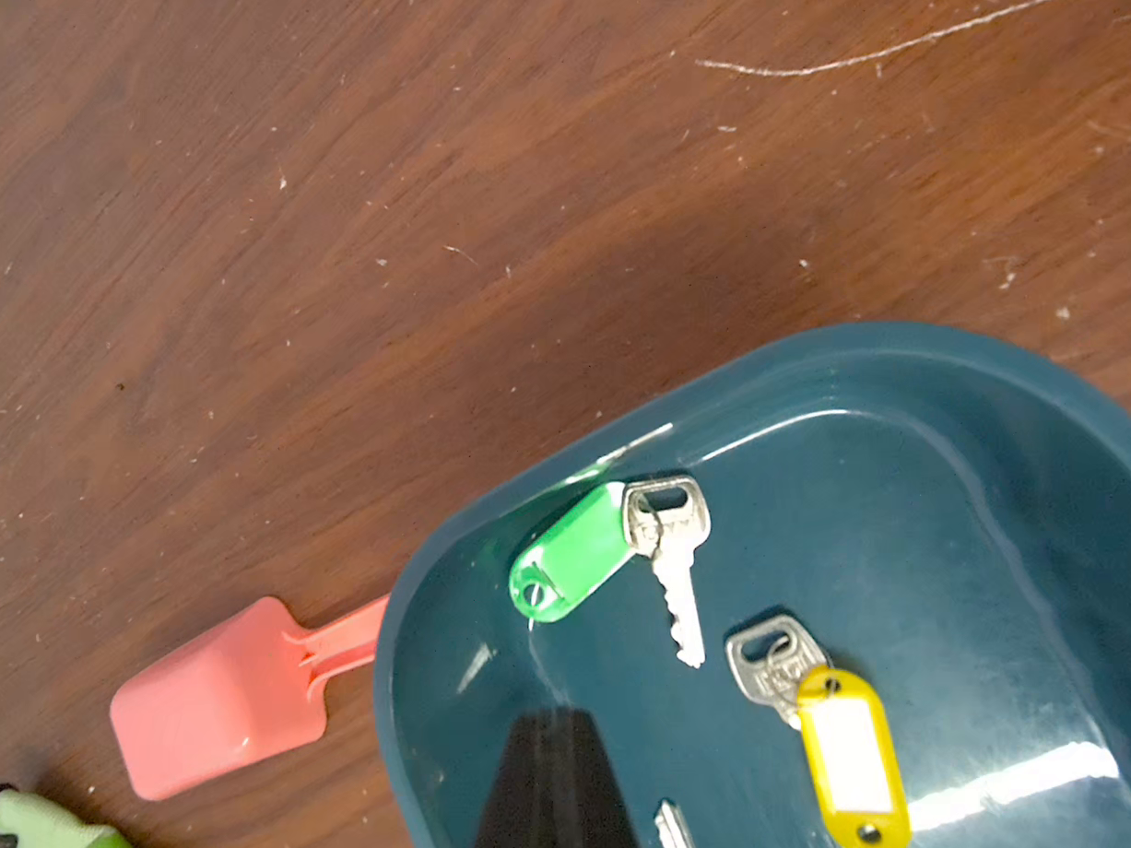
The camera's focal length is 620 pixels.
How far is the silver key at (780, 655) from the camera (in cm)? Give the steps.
True size: about 2.6 cm
Edge pixels: (752, 701), (800, 625)
Size in pixels = sqrt((800 - 752)^2 + (701 - 625)^2) = 90 px
Distance = focal length * true size / size in pixels = 620 * 2.6 / 90 = 17.9 cm
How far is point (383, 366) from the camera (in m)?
0.23
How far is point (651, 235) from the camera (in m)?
0.19
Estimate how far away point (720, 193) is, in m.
0.18
